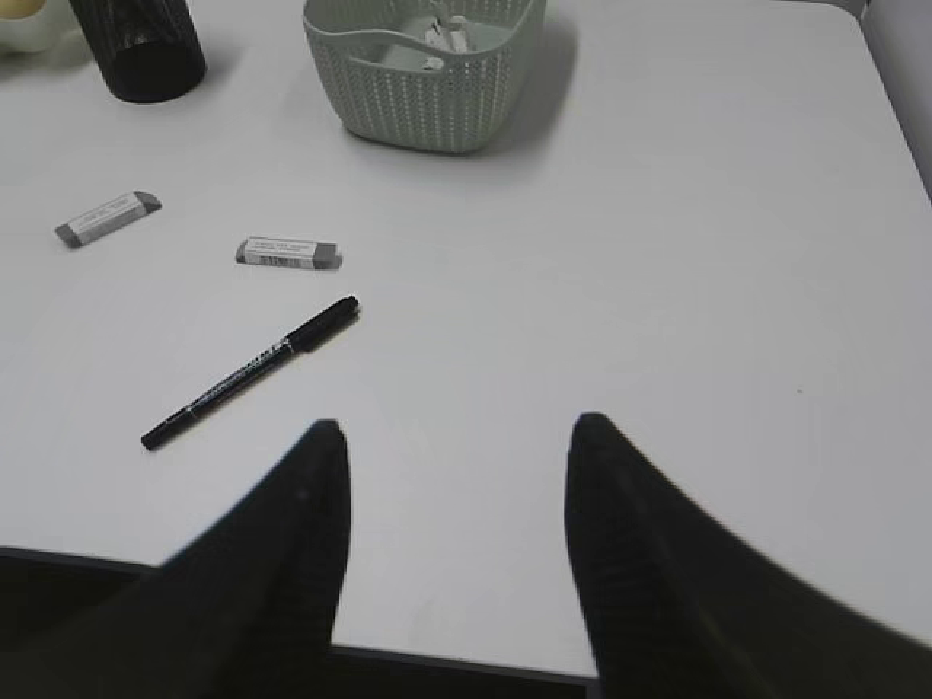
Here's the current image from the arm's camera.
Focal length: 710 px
Which side of the photo is the eraser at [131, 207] not on, left or right?
right
Would a gripper nudging the eraser straight to the image's vertical midline push it left or right?
right
